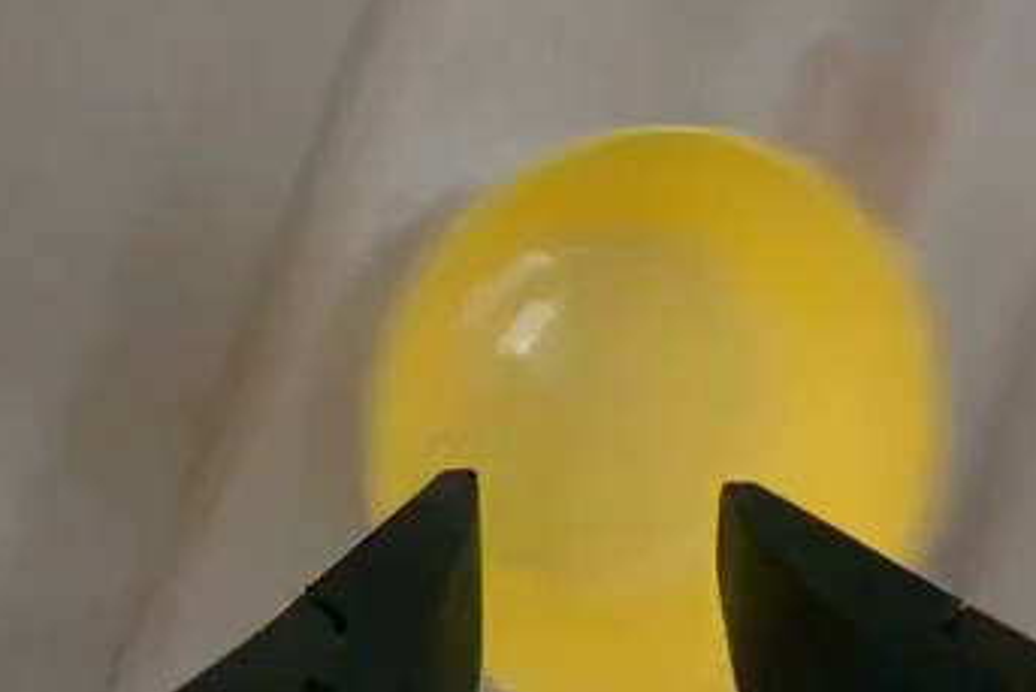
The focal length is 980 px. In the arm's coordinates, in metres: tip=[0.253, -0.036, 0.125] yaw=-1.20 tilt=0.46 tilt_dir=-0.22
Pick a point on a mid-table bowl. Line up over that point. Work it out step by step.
Mid-table bowl: at (653, 418)
Spot straight below the gripper: (440, 451)
Error right in the image ≈ 0.053 m
Error up in the image ≈ 0.005 m
Image right, in the arm's axes = (cos(yaw), sin(yaw)) = (cos(-1.20), sin(-1.20)) = (0.362, -0.932)
Image up, in the arm's axes = (-sin(yaw), cos(yaw)) = (0.932, 0.362)
Move = error right × image right + error up × image up = 0.053 × (0.362, -0.932) + 0.005 × (0.932, 0.362) = (0.024, -0.048) m
New position = tip + move = (0.253, -0.036) + (0.024, -0.048) = (0.277, -0.084) m
Length of the move = √(0.024² + (-0.048)²) = 0.054 m
Lined up to begin with (within 0.02 m)? 0.054 ≥ 0.02, so no
